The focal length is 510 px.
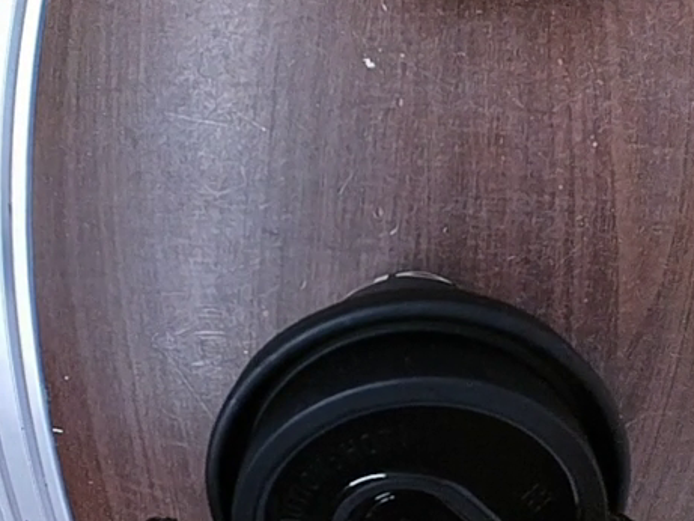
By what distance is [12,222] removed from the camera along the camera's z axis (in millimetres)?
210

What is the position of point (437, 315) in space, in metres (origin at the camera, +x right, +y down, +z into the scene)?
(0.016, 0.010, 0.087)

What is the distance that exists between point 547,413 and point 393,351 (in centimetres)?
2.7

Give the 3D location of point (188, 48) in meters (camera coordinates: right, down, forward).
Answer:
(-0.065, -0.087, 0.191)

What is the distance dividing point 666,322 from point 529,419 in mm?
156

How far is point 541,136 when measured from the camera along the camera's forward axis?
183mm

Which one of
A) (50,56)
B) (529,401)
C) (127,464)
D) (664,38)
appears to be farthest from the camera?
(127,464)

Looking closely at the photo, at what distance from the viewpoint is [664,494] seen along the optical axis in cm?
19.9

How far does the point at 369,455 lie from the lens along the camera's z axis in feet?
0.262

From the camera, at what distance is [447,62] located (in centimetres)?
18.3

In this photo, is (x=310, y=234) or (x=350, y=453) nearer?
(x=350, y=453)

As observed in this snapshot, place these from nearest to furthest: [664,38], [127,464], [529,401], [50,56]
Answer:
1. [529,401]
2. [664,38]
3. [50,56]
4. [127,464]

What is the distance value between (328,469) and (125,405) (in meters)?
0.173

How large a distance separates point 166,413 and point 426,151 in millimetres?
160

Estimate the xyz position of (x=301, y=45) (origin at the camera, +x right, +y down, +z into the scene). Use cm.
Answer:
(-1.8, -8.3, 18.7)

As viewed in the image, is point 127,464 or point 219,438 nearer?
point 219,438

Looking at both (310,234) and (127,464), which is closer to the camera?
(310,234)

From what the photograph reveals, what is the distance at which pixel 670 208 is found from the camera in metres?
0.181

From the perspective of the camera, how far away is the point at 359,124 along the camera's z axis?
19.0 cm

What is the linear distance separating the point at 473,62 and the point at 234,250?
119 mm

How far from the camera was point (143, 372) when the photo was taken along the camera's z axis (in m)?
0.214

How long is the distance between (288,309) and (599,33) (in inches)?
6.65

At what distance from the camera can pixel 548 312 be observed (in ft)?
0.633
